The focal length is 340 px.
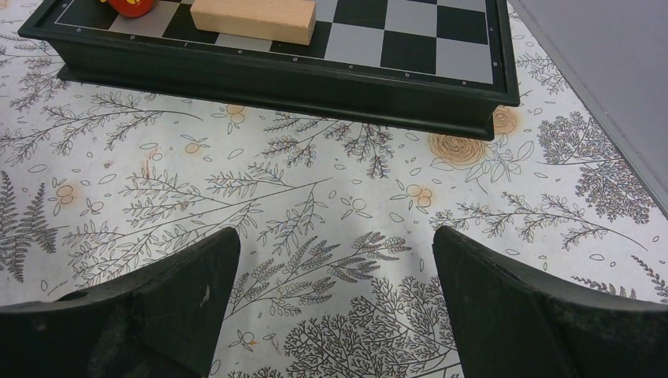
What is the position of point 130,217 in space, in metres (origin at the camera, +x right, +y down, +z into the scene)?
(-0.123, 0.015, 0.201)

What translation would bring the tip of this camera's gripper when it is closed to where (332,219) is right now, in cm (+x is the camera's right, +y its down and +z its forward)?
(-0.2, -0.2, 5.7)

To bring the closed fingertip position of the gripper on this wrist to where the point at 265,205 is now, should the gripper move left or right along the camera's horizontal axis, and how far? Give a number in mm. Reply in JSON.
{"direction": "left", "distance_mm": 43}

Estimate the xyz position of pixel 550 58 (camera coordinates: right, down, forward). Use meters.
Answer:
(0.177, -0.112, 0.280)

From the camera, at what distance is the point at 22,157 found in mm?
216

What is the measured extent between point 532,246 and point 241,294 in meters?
0.172

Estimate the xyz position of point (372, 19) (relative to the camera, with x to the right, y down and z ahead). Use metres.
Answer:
(0.025, -0.120, 0.234)

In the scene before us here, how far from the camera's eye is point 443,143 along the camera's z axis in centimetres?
23.5

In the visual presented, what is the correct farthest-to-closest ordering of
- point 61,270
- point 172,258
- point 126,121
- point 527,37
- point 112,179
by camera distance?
1. point 527,37
2. point 126,121
3. point 112,179
4. point 61,270
5. point 172,258

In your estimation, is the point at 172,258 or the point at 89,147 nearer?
the point at 172,258

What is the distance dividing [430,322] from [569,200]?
12.6cm

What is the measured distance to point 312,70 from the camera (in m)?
0.211

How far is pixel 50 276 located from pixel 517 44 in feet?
1.206

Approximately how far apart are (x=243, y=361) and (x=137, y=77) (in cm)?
20.4

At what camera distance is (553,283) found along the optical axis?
85 millimetres

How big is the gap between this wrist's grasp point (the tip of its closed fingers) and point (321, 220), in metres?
0.057

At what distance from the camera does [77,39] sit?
0.213 meters

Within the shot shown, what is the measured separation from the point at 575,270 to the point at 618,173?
3.37 inches

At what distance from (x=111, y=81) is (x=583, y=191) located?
335mm

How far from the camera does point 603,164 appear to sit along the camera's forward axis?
233 millimetres

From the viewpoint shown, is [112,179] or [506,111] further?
[506,111]

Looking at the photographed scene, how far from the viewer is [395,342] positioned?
0.176 m

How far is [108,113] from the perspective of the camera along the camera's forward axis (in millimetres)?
235

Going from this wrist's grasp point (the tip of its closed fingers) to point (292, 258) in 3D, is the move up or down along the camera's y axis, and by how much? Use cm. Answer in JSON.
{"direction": "down", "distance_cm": 1.9}

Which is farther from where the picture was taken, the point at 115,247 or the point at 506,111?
the point at 506,111

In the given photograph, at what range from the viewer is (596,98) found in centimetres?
29.1

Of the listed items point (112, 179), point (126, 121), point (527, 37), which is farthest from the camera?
point (527, 37)
